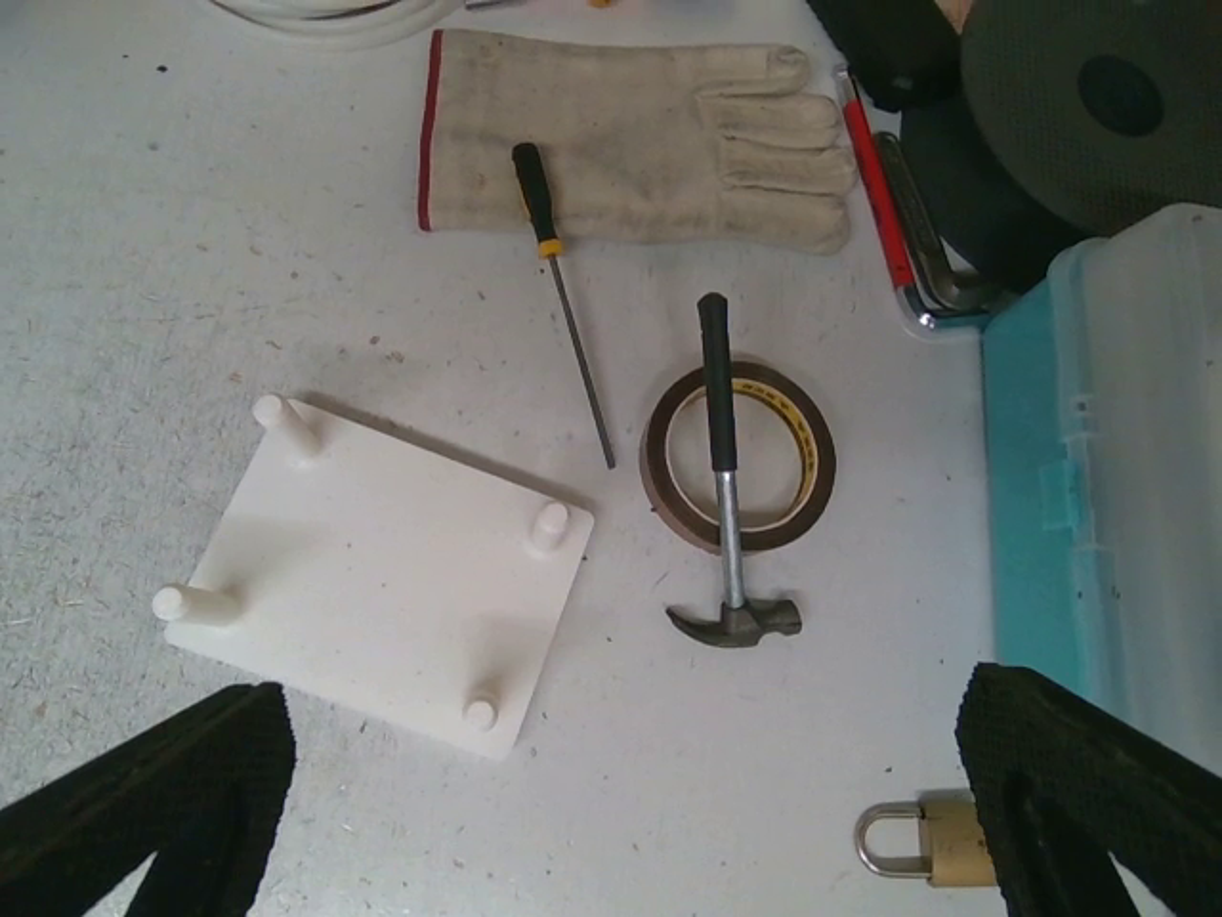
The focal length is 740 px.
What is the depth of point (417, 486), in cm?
35.5
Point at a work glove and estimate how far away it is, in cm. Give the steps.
Position in the image: (669, 144)
Edge pixels: (423, 127), (848, 152)
Span in pixels = sqrt((848 - 423)**2 + (152 - 127)**2) = 426 px
Actual span ~ 24.5 cm
Depth = focal length * actual span / span in pixels = 740 * 24.5 / 426 = 42.6 cm
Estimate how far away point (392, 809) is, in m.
0.325
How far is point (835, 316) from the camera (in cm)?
42.6
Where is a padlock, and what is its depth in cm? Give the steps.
Position in the image: (951, 860)
Edge pixels: (926, 799), (926, 877)
Span in pixels = 877 - 799 = 78 px
Actual span ~ 3.6 cm
Depth = focal length * actual span / span in pixels = 740 * 3.6 / 78 = 34.2 cm
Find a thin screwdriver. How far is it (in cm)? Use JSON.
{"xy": [537, 195], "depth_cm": 38.5}
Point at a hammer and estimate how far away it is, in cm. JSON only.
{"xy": [749, 619], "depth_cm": 35.8}
